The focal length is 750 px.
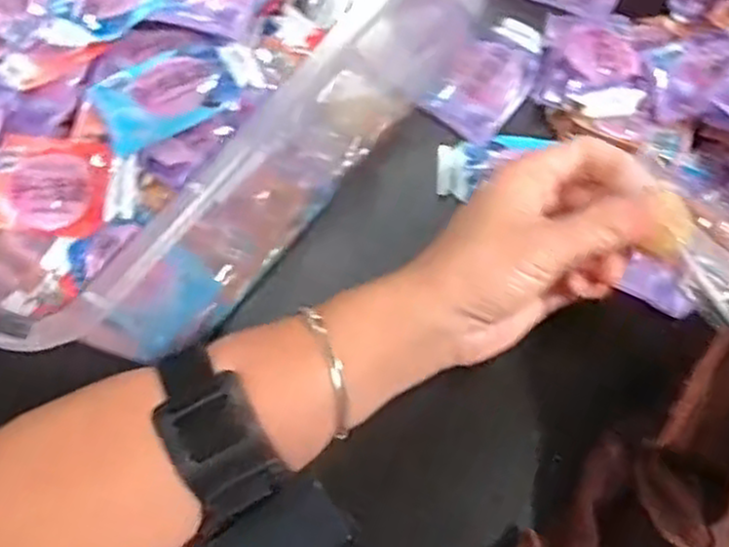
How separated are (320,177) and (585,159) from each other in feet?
0.41

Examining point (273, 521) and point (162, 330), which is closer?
point (273, 521)

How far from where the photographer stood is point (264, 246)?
35.6cm

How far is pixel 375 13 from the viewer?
1.319 ft

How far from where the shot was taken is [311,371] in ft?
0.99

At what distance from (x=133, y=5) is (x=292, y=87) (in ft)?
0.29

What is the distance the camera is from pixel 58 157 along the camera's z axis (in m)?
0.36

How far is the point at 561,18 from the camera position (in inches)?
16.47

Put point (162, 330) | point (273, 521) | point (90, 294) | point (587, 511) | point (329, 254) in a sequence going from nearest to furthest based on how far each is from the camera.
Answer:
point (90, 294), point (273, 521), point (587, 511), point (162, 330), point (329, 254)

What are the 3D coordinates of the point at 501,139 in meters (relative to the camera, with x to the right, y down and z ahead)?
(0.073, -0.070, 0.397)

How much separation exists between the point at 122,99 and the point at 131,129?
0.053 ft

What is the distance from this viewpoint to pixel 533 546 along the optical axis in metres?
0.31

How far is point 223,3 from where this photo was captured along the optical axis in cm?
38.9

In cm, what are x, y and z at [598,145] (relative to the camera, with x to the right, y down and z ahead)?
(10.2, -5.5, 32.3)

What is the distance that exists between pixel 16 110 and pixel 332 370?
0.658 feet

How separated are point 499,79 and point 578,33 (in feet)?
0.17

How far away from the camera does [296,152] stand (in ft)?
1.22

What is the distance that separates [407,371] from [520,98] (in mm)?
175

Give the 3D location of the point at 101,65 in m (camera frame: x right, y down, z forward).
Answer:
(-0.129, -0.102, 0.379)

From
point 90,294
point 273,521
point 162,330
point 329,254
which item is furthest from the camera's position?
point 329,254

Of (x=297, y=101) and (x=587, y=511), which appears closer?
(x=587, y=511)

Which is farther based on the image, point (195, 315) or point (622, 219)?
point (195, 315)

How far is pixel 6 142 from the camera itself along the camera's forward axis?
36.3 centimetres
